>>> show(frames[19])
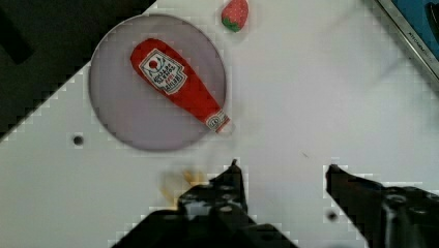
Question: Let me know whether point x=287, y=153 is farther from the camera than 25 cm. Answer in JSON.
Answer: {"answer": true}

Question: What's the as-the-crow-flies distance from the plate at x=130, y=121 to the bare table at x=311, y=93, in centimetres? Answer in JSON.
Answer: {"answer_cm": 33.5}

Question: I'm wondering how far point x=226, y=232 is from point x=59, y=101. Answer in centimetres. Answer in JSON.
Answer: {"answer_cm": 55.9}

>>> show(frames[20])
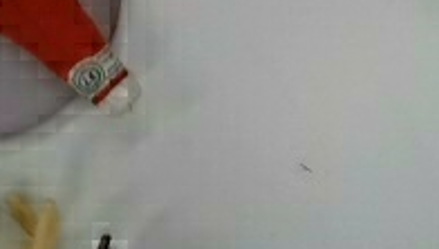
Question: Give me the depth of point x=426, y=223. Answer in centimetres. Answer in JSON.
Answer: {"answer_cm": 52.0}

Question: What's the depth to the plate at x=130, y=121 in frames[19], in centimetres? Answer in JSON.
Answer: {"answer_cm": 57.1}

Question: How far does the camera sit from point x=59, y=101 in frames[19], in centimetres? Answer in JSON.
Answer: {"answer_cm": 56.7}

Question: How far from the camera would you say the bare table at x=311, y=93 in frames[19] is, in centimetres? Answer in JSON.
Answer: {"answer_cm": 59.5}

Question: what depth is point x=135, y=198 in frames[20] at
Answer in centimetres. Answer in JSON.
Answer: {"answer_cm": 50.4}

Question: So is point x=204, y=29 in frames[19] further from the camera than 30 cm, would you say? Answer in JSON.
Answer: {"answer": true}

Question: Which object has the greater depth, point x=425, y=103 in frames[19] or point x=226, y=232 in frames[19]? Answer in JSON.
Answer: {"answer": "point x=425, y=103 in frames[19]"}

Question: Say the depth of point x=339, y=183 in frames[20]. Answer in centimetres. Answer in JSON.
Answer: {"answer_cm": 52.2}

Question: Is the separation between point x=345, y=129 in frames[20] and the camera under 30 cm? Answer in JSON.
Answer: {"answer": false}

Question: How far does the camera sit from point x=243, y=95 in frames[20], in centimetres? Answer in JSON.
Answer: {"answer_cm": 52.3}

